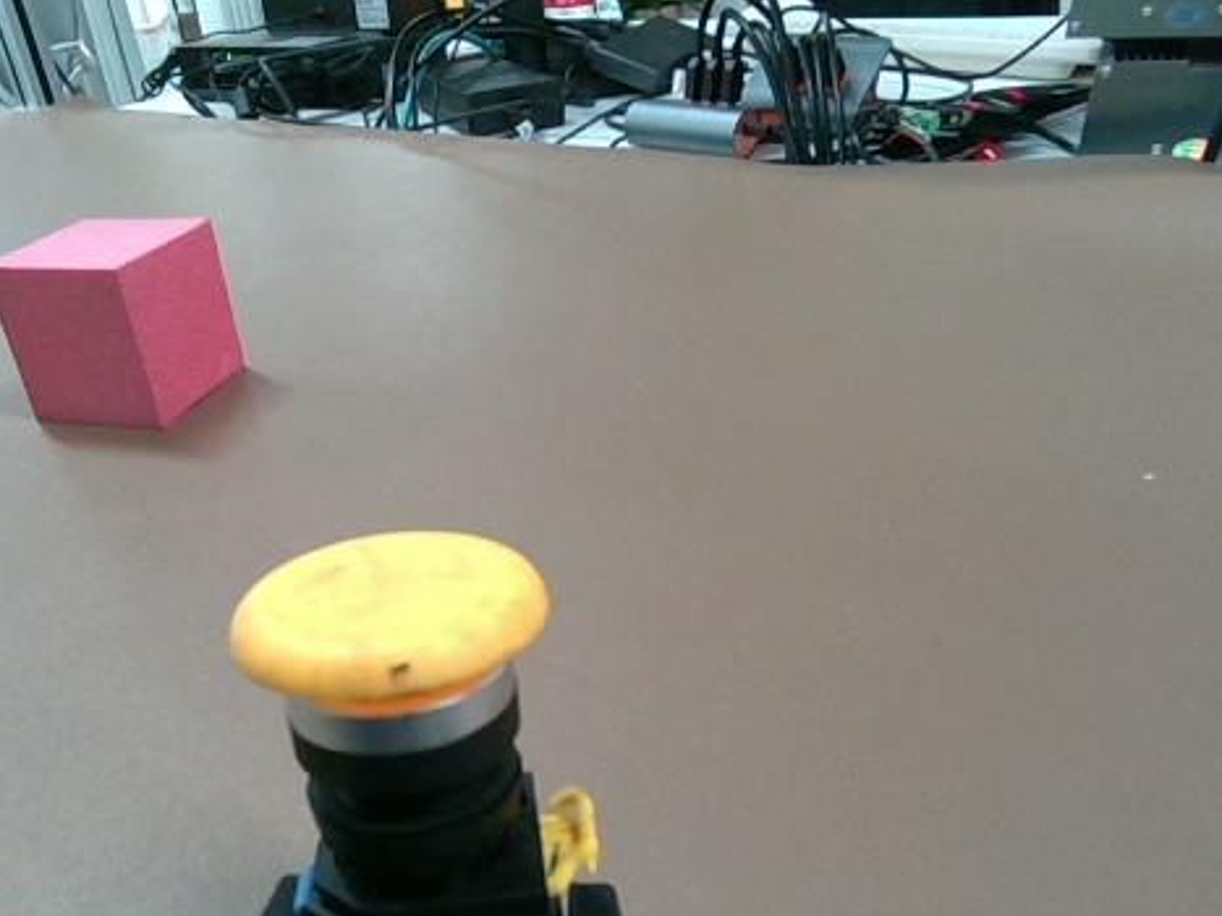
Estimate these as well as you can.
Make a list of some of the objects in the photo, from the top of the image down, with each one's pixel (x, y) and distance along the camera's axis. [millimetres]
1. silver metal cylinder: [658, 124]; 738 mm
2. silver metal cylinder: [443, 723]; 118 mm

